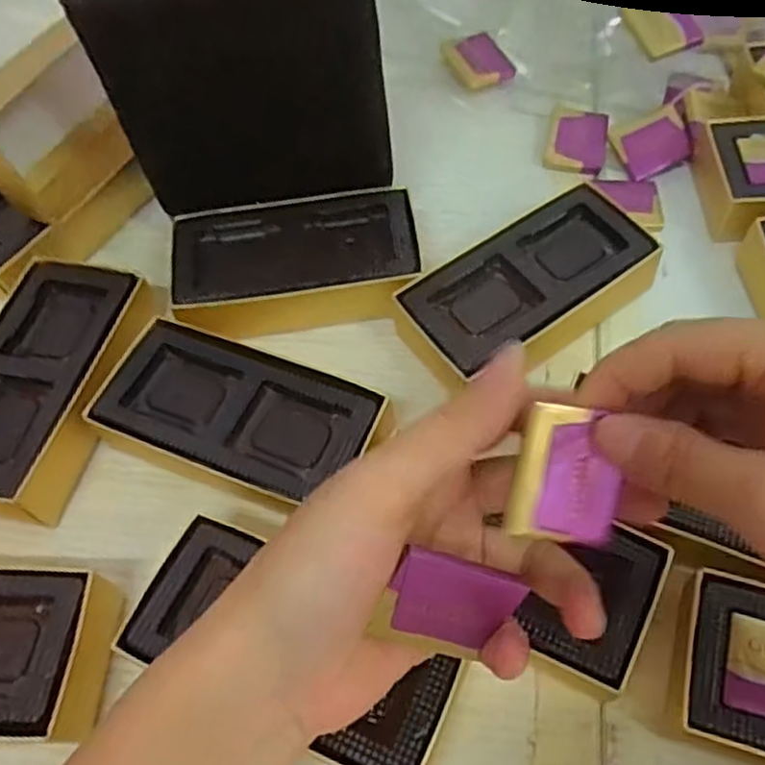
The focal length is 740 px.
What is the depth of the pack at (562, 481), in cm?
21.3
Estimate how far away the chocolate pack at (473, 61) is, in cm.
43.8
